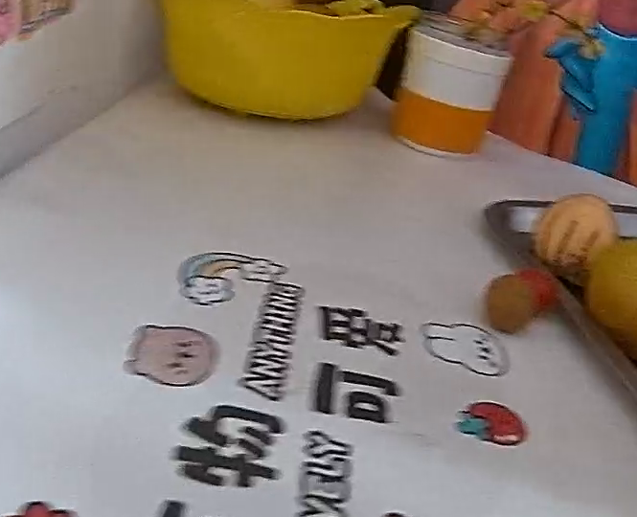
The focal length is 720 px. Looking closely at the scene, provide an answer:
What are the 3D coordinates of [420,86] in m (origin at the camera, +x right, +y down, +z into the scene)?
(0.078, -0.134, 0.537)

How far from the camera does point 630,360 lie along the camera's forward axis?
1.082ft

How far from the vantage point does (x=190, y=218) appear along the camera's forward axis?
36.4cm

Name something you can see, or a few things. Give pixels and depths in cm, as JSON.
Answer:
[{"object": "yellow bowl", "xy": [267, 55], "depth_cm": 48.4}, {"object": "white-orange cup", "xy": [449, 98], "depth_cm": 53.0}]

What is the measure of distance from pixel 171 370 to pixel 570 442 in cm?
15.7

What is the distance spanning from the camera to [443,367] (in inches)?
11.49

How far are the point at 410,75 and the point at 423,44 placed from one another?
0.029 meters

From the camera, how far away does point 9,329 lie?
24.6 cm

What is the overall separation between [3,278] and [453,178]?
33.8 cm

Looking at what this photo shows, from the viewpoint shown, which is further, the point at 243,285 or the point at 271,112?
the point at 271,112

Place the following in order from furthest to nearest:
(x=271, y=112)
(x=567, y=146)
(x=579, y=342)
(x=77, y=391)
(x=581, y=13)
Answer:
(x=567, y=146) > (x=581, y=13) > (x=271, y=112) > (x=579, y=342) > (x=77, y=391)

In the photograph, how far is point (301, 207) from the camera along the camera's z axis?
405 millimetres

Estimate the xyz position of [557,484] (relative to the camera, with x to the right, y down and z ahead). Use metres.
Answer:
(0.087, 0.079, 0.238)

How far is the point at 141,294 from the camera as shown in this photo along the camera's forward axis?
29.0 centimetres

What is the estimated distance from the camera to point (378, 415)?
0.827 feet

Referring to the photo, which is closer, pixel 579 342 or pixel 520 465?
pixel 520 465

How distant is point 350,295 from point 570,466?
12.7 centimetres

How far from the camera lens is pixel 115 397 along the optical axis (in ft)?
0.751
